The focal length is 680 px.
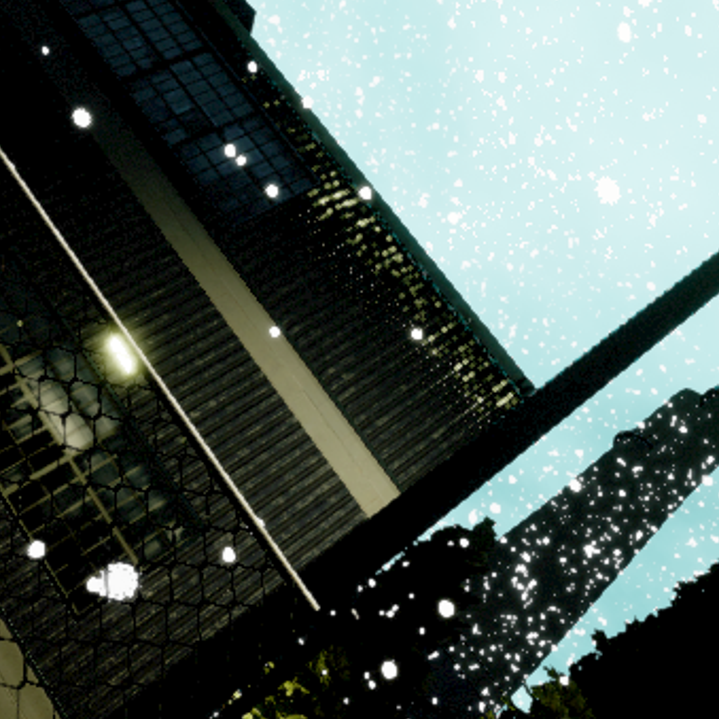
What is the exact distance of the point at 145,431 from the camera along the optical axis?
7264mm

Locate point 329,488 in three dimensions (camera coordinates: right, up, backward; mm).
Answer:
(-347, -1443, -7540)

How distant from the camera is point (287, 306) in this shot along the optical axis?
8.27 m

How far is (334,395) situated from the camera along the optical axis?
26.0 feet

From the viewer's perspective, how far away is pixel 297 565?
23.4 feet

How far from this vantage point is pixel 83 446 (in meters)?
7.18

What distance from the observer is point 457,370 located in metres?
8.53

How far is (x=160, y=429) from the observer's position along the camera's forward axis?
288 inches

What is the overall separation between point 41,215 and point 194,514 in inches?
208

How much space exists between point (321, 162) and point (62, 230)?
3447 millimetres

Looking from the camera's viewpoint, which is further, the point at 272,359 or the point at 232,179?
the point at 232,179

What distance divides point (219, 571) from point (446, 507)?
4.70 m

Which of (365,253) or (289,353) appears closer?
(289,353)

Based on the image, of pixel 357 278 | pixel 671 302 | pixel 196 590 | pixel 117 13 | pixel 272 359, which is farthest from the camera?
pixel 117 13

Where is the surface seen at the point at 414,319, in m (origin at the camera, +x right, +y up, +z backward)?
(0.68, 0.51, -8.65)

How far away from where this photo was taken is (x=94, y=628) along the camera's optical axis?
6432 mm

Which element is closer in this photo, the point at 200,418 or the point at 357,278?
the point at 200,418

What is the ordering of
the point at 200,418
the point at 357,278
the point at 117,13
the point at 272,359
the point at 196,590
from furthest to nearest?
the point at 117,13 > the point at 357,278 > the point at 272,359 > the point at 200,418 > the point at 196,590

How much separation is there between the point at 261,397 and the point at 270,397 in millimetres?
98

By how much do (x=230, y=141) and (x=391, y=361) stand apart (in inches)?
148

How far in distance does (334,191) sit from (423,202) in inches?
128

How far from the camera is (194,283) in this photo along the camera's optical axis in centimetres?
807

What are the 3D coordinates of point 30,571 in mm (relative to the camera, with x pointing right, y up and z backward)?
(-3203, -2058, -6478)
